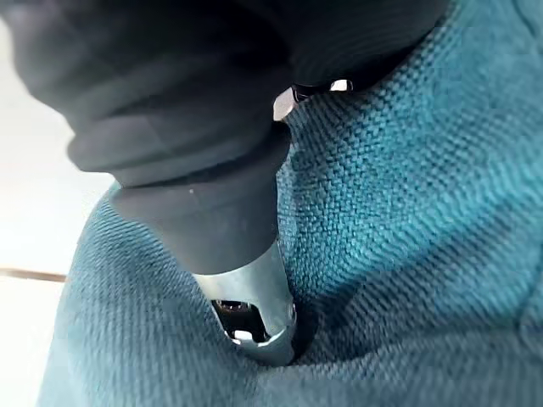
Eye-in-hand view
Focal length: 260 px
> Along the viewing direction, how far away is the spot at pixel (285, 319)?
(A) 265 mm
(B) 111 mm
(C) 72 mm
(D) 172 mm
(C)
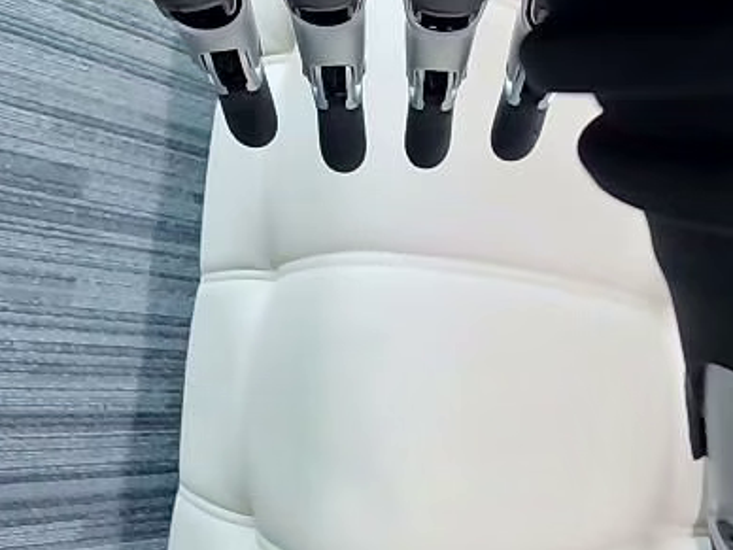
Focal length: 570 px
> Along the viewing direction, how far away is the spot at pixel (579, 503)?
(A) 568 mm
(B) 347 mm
(B)
